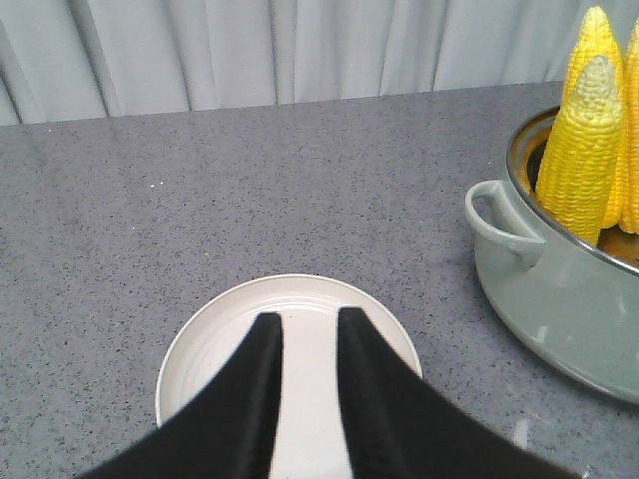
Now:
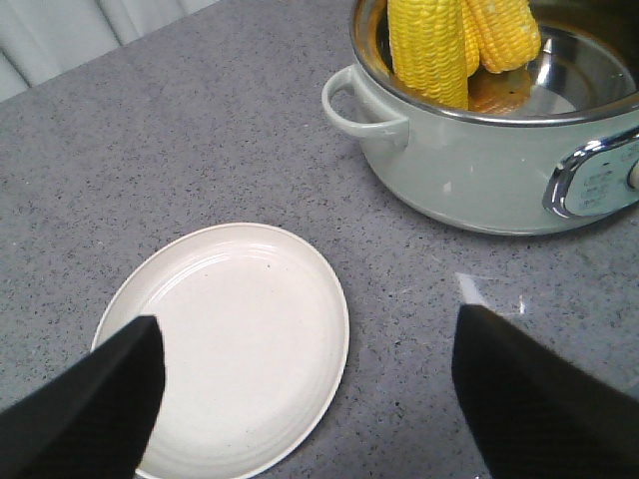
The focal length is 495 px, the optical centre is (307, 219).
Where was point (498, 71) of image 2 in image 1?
[631, 231]
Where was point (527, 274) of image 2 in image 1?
[611, 440]
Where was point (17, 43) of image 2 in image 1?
[198, 73]
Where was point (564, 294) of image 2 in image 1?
out of view
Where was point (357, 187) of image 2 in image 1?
[456, 292]
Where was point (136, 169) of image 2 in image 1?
[257, 205]
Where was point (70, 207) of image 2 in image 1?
[190, 215]
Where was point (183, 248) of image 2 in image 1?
[281, 285]
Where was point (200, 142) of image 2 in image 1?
[320, 202]
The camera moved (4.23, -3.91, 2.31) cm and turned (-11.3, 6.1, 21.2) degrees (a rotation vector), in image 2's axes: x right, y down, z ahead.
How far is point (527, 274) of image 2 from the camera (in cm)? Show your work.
Same point in image 1: (611, 440)
Lens distortion: small
Without the rotation = (611, 440) rotated by (11.3, -6.1, -21.2) degrees = (568, 223)
Shift in y = 223 - 274 = -51 px
Pixels from centre = 223 - 219 = 4 px
Depth = (focal length * move down - pixels from centre * move ahead) / shift = (495 * (-3.91) - 4 * 2.31) / (-51) = (-1935.45 - 9.24) / (-51) = -1944.69 / (-51) = 38.1 cm
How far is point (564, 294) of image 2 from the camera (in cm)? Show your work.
Same point in image 1: out of view, so can't triangulate
Estimated depth ≈ 35.9 cm
